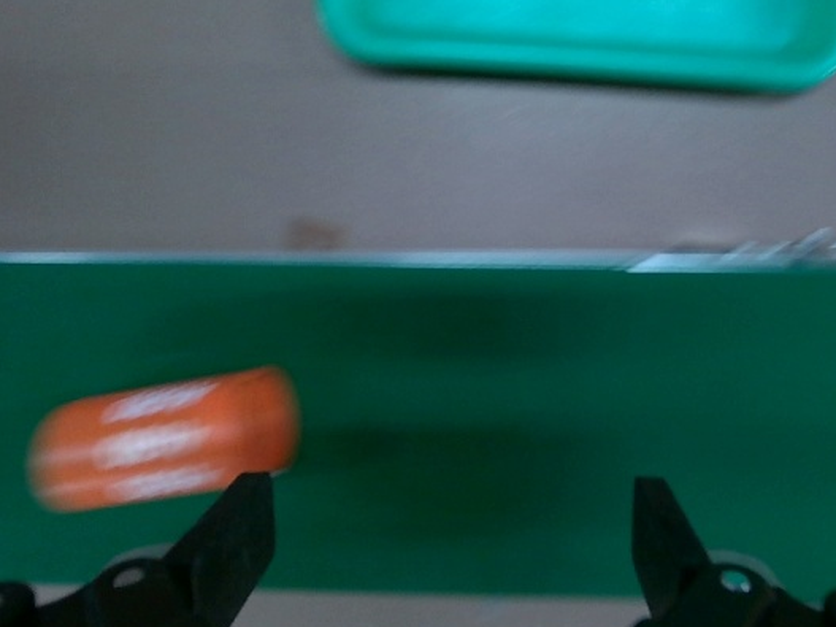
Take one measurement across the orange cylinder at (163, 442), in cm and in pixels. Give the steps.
Physical size: about 4.1 cm
Edges: (154, 388), (172, 496)
Size in the image = sqrt((172 - 154)^2 + (496 - 388)^2) = 109 px
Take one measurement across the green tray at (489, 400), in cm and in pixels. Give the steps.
Physical size: about 14.3 cm
Edges: (481, 592), (487, 258)
Size in the image = sqrt((487 - 481)^2 + (592 - 258)^2) = 334 px
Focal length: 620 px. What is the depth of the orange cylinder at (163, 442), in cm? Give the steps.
Depth = focal length * physical size / size in the image = 620 * 4.1 / 109 = 23.3 cm
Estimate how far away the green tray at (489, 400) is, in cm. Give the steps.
Depth = focal length * physical size / size in the image = 620 * 14.3 / 334 = 26.5 cm
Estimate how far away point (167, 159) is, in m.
0.324
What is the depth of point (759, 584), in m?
0.103
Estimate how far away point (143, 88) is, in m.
0.320
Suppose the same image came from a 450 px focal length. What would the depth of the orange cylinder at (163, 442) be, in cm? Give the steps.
Depth = focal length * physical size / size in the image = 450 * 4.1 / 109 = 16.9 cm
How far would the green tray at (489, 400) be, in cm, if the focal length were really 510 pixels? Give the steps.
Depth = focal length * physical size / size in the image = 510 * 14.3 / 334 = 21.8 cm
